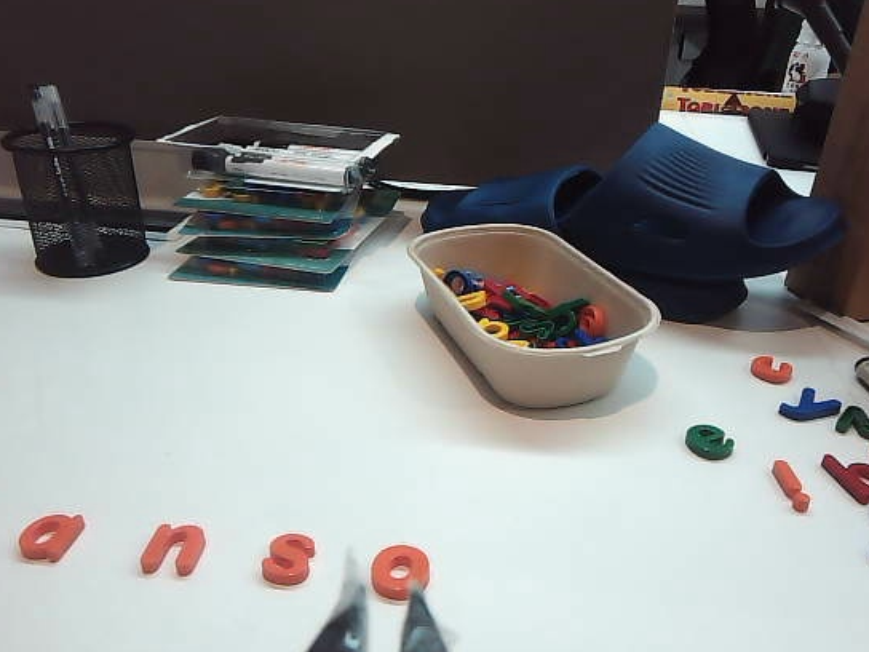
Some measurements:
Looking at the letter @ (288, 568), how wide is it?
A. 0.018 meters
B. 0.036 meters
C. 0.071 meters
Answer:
A.
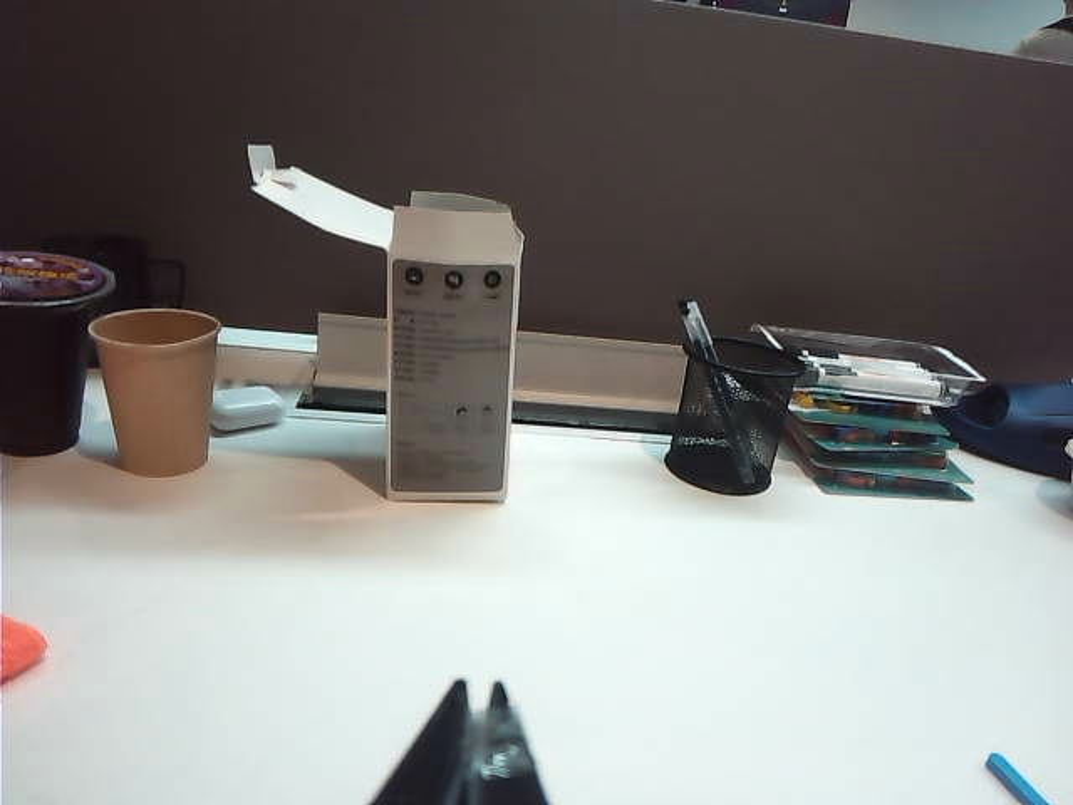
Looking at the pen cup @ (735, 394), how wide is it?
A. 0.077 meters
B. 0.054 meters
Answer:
A.
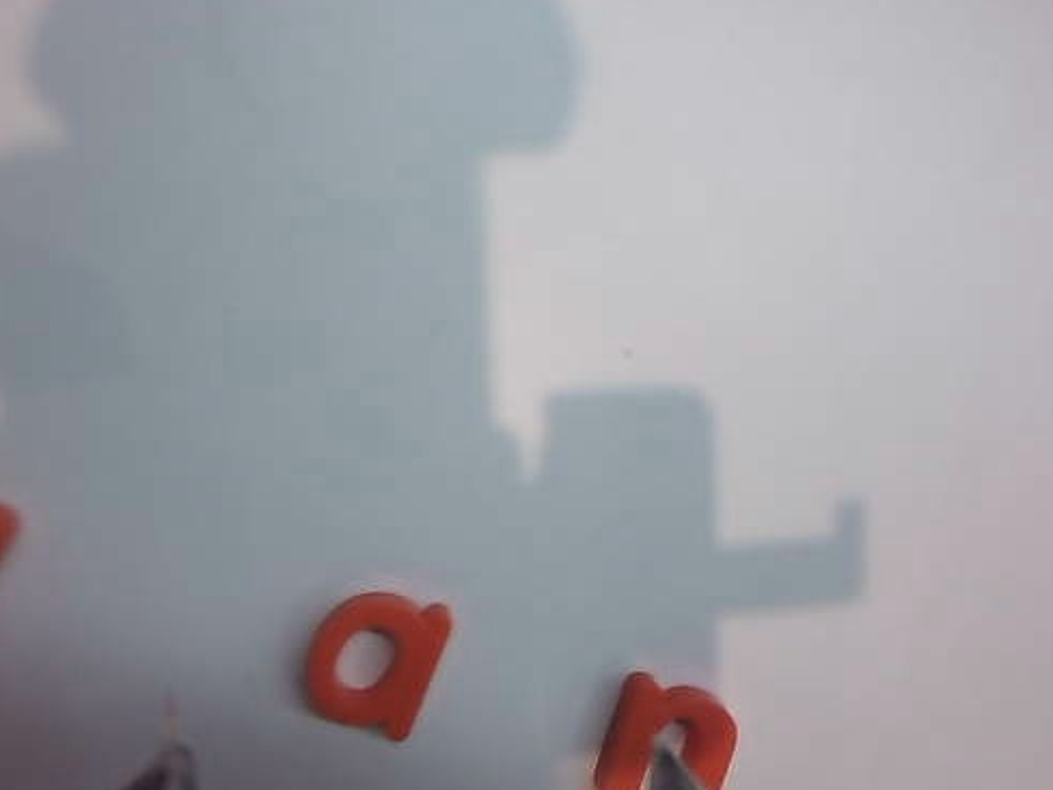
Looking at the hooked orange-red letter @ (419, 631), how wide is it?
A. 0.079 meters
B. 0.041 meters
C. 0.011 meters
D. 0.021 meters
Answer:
D.
